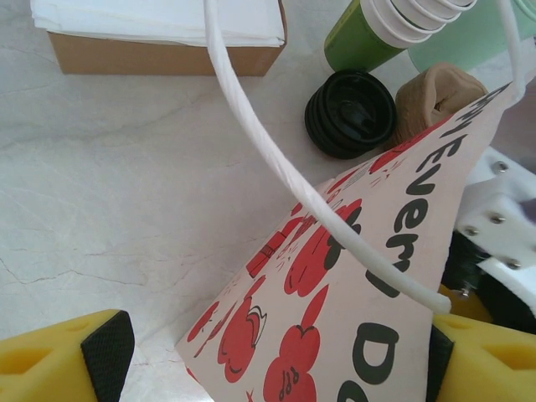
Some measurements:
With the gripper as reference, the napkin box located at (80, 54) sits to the left.
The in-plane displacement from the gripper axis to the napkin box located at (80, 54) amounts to 15.4 cm to the left and 6.4 cm up.
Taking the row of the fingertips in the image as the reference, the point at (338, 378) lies below it.
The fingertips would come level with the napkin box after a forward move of 23.3 cm.
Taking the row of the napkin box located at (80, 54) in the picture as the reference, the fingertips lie below it.
